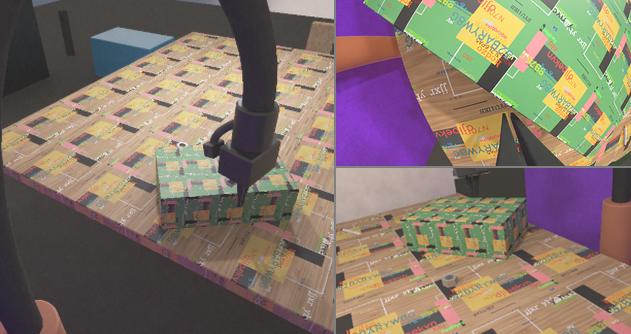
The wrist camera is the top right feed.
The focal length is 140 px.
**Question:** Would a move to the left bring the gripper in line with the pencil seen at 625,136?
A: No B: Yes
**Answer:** A: No

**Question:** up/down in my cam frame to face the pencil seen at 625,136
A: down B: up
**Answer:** A: down

